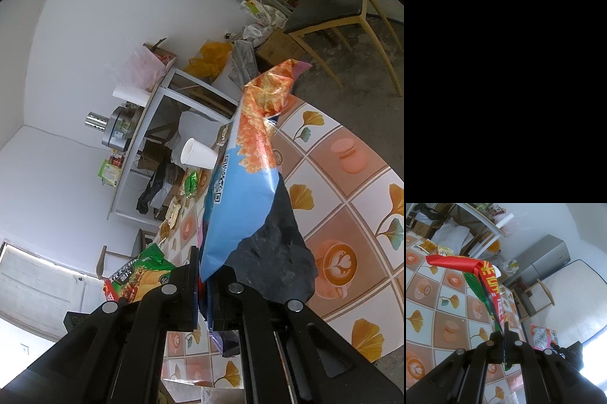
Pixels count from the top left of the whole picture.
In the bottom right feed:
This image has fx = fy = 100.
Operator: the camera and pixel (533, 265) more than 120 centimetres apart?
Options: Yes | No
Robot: Yes
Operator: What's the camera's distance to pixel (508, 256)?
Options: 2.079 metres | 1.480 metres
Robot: 2.079 metres
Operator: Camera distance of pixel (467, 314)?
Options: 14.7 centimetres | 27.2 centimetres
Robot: 27.2 centimetres
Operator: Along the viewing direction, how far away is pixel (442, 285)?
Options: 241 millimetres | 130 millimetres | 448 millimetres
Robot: 241 millimetres
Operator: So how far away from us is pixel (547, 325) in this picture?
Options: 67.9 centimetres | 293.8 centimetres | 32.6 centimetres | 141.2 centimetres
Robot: 141.2 centimetres
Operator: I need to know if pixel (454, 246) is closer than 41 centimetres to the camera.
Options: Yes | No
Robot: No
